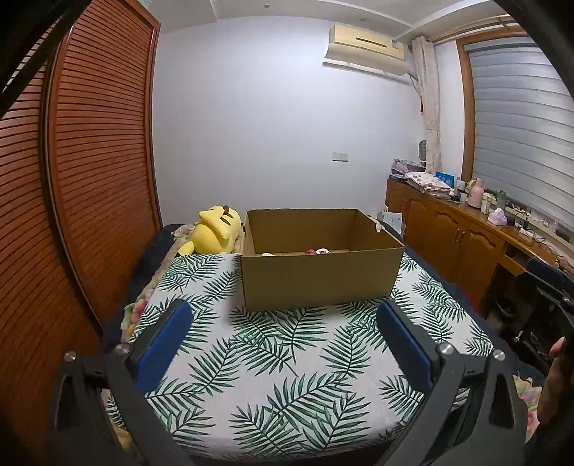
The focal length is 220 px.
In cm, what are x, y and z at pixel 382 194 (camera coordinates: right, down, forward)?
(111.3, -50.7, 231.3)

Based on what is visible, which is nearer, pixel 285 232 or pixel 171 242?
pixel 285 232

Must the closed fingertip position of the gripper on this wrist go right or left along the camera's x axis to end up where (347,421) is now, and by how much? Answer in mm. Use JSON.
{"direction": "right", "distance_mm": 80}

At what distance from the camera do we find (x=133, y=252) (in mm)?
880

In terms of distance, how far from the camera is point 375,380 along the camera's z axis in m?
0.254

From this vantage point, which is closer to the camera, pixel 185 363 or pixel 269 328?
pixel 185 363

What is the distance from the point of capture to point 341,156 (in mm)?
2098

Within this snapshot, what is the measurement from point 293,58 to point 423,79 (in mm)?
1333

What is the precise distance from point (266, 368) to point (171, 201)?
223.7 centimetres

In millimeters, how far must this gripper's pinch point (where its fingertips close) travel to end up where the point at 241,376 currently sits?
223

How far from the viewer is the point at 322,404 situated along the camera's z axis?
0.227 meters

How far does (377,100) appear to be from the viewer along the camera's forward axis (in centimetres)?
185.4

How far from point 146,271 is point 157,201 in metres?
0.523

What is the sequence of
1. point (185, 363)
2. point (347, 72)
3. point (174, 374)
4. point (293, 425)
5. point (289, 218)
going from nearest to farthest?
point (293, 425), point (174, 374), point (185, 363), point (289, 218), point (347, 72)

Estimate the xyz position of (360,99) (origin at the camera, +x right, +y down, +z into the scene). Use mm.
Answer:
(775, -1429, 1850)

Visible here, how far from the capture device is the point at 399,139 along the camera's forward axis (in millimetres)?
2047

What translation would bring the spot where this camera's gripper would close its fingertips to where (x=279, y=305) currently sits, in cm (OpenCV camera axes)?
(-1.0, 9.1, 26.9)

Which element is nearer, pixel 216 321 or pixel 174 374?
pixel 174 374

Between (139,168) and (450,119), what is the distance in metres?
2.564

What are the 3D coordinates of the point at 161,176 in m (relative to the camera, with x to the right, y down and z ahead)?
(-1.282, -0.644, 1.968)

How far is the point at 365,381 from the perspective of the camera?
0.256 metres

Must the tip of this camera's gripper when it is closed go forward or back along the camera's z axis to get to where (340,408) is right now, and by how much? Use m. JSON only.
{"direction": "forward", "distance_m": 0.088}

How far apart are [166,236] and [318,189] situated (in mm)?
1575

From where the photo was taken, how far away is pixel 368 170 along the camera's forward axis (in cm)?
218.6

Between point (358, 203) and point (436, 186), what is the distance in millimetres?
938

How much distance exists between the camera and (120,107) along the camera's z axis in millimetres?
638

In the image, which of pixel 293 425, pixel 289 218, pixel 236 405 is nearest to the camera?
pixel 293 425
